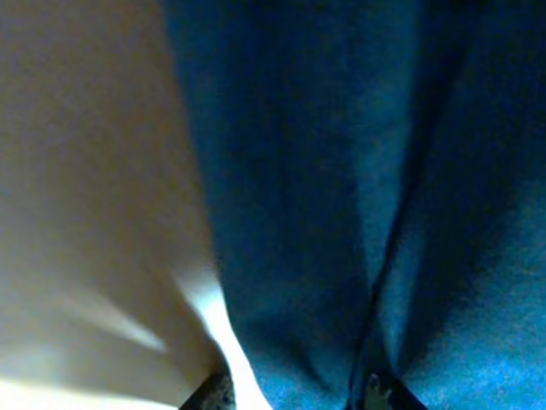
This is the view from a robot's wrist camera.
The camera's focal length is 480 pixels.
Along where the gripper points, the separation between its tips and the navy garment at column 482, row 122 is 16 mm.
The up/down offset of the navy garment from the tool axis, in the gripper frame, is 51 mm up.
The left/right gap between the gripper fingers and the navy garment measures 34 mm to the right.
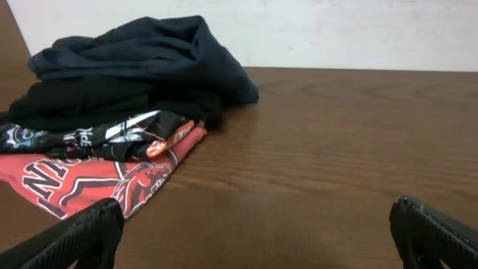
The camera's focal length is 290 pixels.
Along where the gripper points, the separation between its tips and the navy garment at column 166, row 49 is 252 mm.
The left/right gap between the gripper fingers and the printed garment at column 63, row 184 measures 198 mm to the left.
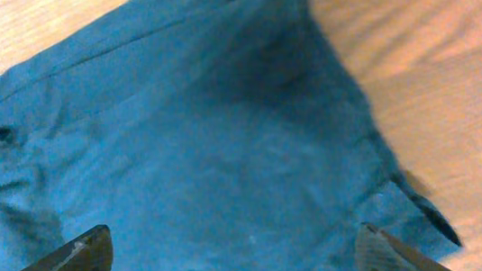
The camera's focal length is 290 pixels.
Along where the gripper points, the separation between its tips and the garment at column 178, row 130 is 166 mm.
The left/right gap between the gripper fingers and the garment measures 47 mm to the left.
